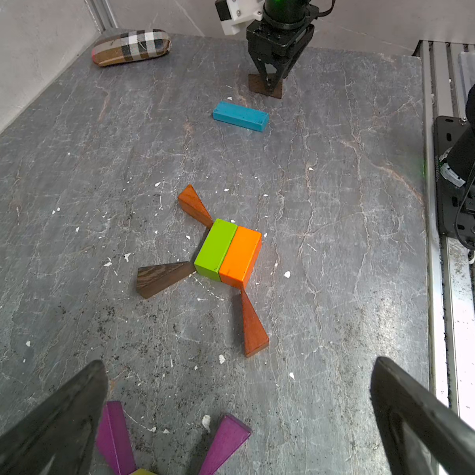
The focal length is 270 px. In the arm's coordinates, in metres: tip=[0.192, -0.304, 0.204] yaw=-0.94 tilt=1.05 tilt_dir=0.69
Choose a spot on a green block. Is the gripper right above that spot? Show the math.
Green block: at (219, 238)
Spot straight below the gripper: (259, 398)
Offset right in the picture ≈ -0.038 m
Offset up in the picture ≈ 0.148 m
Picture right, in the arm's axes = (cos(yaw), sin(yaw)) = (cos(-0.94), sin(-0.94)) = (0.590, -0.808)
Picture up, in the arm's axes = (-sin(yaw), cos(yaw)) = (0.808, 0.590)
Move = offset right × picture right + offset up × picture up = -0.038 × (0.590, -0.808) + 0.148 × (0.808, 0.590) = (0.097, 0.118) m
New position = tip + move = (0.192, -0.304) + (0.097, 0.118) = (0.289, -0.186) m
Distance to move = √(0.097² + 0.118²) = 0.153 m
Lined up (within 0.02 m)? 0.153 ≥ 0.02, so no
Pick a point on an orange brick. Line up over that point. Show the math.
Orange brick: at (235, 271)
Spot straight below the gripper: (259, 398)
Offset right in the picture ≈ -0.020 m
Offset up in the picture ≈ 0.109 m
Picture right, in the arm's axes = (cos(yaw), sin(yaw)) = (cos(-0.94), sin(-0.94)) = (0.590, -0.808)
Picture up, in the arm's axes = (-sin(yaw), cos(yaw)) = (0.808, 0.590)
Move = offset right × picture right + offset up × picture up = -0.020 × (0.590, -0.808) + 0.109 × (0.808, 0.590) = (0.076, 0.080) m
New position = tip + move = (0.192, -0.304) + (0.076, 0.080) = (0.268, -0.224) m
Distance to move = √(0.076² + 0.080²) = 0.110 m
Lined up before moving (within 0.02 m)? 0.110 ≥ 0.02, so no
